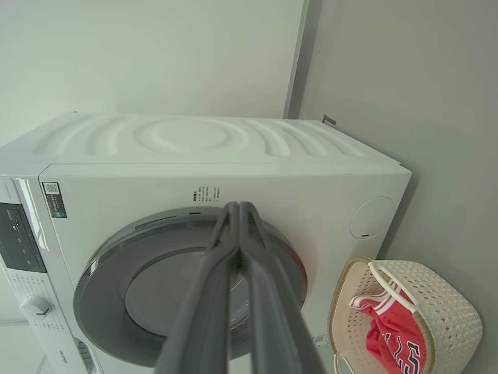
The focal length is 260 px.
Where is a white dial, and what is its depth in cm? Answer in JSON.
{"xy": [35, 307], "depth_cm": 49.3}
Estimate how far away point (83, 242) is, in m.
0.449
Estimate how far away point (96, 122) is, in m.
0.660
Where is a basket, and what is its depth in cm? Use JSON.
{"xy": [445, 316], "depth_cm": 37.7}
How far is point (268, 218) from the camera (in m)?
0.479
